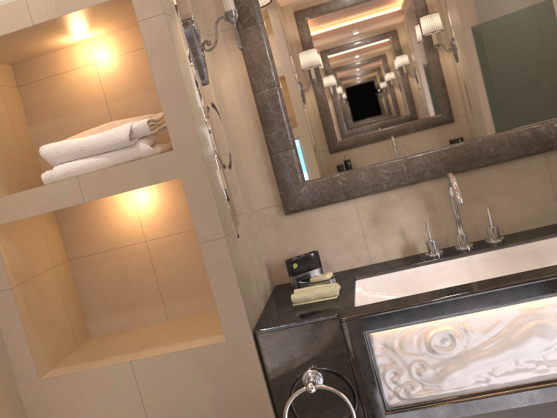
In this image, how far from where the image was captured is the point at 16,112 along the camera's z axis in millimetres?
2129

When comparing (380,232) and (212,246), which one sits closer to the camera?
(212,246)

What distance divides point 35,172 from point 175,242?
0.55 metres

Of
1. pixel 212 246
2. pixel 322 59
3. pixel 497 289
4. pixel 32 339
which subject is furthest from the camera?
pixel 322 59

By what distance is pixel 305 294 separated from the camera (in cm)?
194

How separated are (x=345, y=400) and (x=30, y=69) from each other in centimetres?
152

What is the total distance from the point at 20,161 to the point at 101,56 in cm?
45

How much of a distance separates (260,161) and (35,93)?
2.70 feet

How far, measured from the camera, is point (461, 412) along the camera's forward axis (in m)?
1.70

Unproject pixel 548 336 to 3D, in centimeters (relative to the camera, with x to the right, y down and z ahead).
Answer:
(70, 33, 167)

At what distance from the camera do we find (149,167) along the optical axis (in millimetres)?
1764

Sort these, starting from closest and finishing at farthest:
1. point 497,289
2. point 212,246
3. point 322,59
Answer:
1. point 497,289
2. point 212,246
3. point 322,59

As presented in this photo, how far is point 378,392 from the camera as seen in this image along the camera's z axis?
1.73 m

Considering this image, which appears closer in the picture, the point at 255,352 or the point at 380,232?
the point at 255,352

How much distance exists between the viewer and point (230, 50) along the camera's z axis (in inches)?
85.8

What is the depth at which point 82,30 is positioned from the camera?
6.39 ft

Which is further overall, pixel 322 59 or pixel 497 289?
pixel 322 59

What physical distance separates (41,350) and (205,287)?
22.4 inches

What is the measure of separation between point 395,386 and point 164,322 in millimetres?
863

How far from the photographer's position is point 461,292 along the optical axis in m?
1.66

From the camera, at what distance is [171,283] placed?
220 cm

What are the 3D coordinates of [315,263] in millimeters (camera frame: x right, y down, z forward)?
(126, 187, 2156)

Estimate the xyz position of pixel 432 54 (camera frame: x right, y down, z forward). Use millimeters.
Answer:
(508, -508, 2080)
